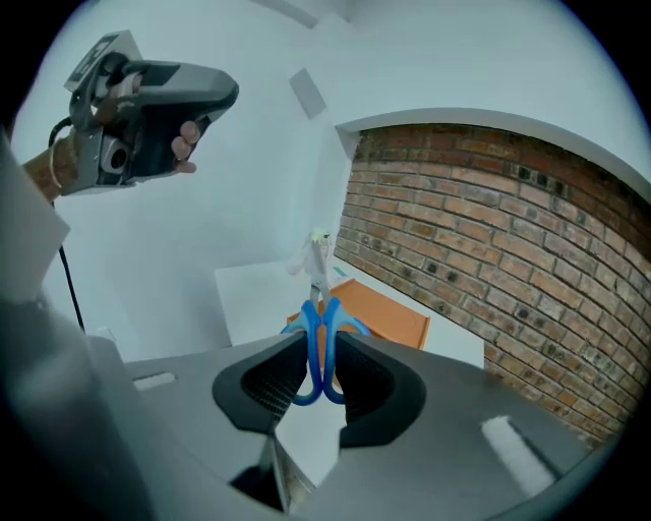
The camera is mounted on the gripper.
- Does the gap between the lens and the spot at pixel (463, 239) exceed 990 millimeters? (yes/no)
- no
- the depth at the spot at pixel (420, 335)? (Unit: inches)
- Looks like 11.1 inches.
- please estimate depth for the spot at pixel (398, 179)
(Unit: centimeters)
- Depth: 56.7 centimeters.
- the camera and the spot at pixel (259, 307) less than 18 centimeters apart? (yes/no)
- no
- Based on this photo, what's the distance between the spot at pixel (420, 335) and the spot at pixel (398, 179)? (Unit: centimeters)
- Approximately 58.2 centimeters.
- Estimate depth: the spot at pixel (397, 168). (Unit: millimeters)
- Approximately 561 millimeters.
